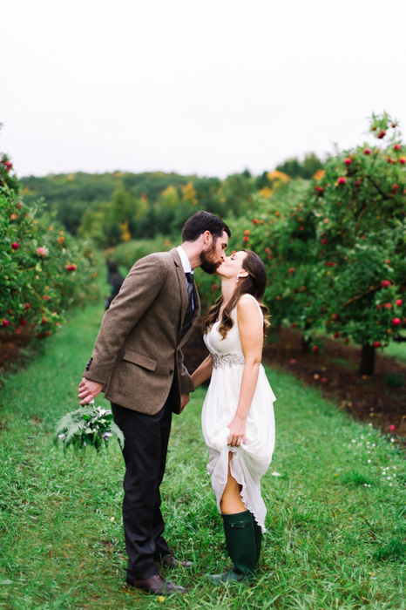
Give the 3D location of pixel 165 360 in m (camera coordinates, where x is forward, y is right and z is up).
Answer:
(2.75, -0.22, -0.33)

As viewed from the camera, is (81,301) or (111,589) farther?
(81,301)

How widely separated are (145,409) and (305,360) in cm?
816

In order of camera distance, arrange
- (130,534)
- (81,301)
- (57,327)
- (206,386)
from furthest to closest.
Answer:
(81,301) → (206,386) → (57,327) → (130,534)

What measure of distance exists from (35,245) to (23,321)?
1.39m

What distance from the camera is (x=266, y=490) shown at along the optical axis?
408 cm

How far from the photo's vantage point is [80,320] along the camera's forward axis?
15.7 meters

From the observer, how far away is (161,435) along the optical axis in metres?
2.92

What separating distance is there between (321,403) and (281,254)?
333 cm

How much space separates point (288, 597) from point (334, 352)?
30.0 feet

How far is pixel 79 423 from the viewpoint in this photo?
263 centimetres

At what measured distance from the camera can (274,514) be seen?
144 inches

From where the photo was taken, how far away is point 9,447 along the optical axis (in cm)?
433

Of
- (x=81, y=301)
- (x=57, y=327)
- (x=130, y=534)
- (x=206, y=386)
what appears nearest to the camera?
(x=130, y=534)

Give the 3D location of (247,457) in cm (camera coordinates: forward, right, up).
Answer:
(281, 27, -92)

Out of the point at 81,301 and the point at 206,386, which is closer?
the point at 206,386

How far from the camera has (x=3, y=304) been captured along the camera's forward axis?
5445mm

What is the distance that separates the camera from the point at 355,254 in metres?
6.44

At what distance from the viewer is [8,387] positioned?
6.38 meters

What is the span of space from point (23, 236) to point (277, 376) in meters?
5.25

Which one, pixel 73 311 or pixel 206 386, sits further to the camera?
pixel 73 311

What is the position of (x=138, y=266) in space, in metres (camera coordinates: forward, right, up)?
(2.67, -0.37, 0.22)

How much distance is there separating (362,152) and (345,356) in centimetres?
570
